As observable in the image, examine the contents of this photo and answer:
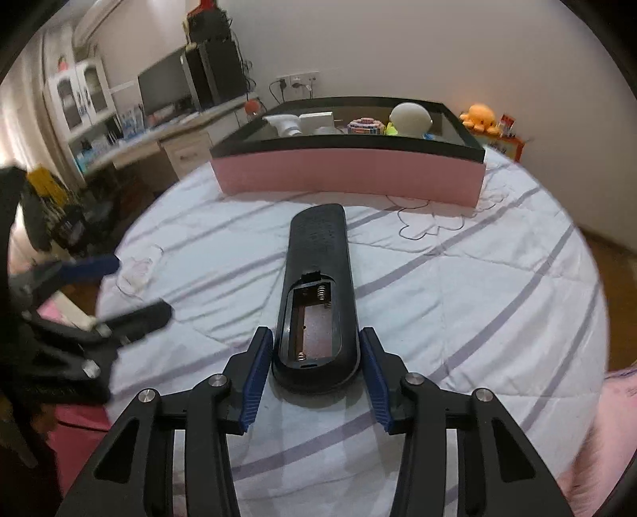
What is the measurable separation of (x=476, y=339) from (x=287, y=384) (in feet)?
0.350

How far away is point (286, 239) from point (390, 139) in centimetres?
12.6

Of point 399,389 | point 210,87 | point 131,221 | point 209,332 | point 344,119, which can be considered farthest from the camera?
point 131,221

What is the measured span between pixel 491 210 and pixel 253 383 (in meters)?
0.242

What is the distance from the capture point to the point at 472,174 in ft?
0.578

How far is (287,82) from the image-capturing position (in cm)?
104.9

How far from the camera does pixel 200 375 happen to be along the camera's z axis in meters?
0.123

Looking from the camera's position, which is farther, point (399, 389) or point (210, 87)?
point (210, 87)

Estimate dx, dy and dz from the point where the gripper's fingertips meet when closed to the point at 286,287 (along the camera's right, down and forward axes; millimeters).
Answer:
(-17, -28, 14)

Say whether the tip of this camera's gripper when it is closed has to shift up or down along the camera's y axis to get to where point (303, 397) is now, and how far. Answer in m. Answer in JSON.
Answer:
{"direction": "down", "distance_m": 0.026}

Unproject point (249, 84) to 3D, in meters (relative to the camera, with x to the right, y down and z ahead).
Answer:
(-0.373, -1.100, 1.081)

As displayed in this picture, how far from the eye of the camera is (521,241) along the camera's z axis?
15.5 centimetres

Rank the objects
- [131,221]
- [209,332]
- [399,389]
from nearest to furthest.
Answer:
1. [399,389]
2. [209,332]
3. [131,221]

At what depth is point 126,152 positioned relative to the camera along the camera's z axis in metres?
0.976

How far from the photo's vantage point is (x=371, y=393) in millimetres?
88

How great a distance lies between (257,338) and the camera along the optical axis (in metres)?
0.107

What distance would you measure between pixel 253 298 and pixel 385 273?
0.292ft

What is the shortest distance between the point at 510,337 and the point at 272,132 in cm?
35.7

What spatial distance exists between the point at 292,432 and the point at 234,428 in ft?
0.162

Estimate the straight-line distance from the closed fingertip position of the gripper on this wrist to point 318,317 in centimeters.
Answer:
1.4

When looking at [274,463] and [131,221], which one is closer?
[274,463]

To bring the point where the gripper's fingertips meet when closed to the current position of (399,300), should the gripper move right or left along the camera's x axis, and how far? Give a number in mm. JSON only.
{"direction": "right", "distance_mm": 51}

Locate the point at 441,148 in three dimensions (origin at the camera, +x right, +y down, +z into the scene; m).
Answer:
(0.110, -0.107, 0.172)

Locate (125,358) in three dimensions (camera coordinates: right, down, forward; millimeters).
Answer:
(-140, 64, 134)

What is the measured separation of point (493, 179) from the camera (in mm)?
223

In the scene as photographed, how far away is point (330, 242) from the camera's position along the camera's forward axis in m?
0.161

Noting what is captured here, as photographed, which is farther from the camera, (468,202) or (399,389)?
(468,202)
